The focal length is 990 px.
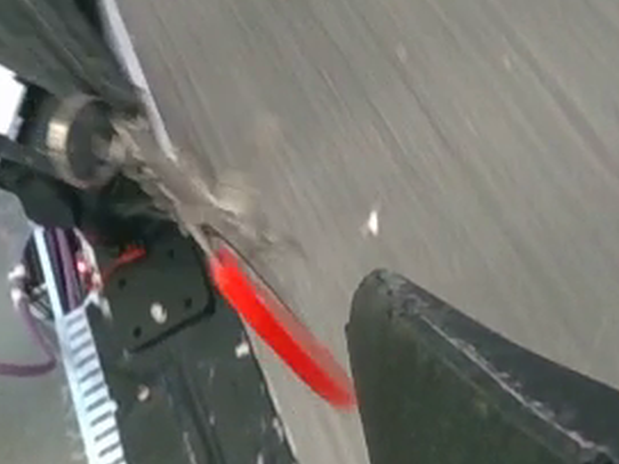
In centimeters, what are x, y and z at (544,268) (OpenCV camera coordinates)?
(12.2, 1.9, 56.6)

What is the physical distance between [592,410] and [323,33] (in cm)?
61.8

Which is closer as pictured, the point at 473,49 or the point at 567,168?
the point at 567,168

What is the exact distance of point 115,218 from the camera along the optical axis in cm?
64.6

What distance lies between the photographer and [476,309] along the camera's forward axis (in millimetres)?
570

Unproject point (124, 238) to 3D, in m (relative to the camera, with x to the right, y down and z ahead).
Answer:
(-0.127, 0.005, 0.667)

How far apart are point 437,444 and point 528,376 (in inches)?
0.61

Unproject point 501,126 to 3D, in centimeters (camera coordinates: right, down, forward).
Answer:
(10.9, -6.3, 61.0)

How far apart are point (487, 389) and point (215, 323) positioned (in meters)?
0.535

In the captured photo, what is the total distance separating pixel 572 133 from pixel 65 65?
40.4 cm

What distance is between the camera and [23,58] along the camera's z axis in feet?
0.798

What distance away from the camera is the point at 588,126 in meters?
0.589

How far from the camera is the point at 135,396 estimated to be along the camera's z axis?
627 mm

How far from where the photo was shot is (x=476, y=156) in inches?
23.94

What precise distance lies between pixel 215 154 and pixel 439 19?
0.173 m

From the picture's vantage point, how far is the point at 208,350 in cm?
62.4

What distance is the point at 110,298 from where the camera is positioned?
2.184 feet

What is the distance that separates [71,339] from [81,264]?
0.057 meters

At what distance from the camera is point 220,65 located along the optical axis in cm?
72.3
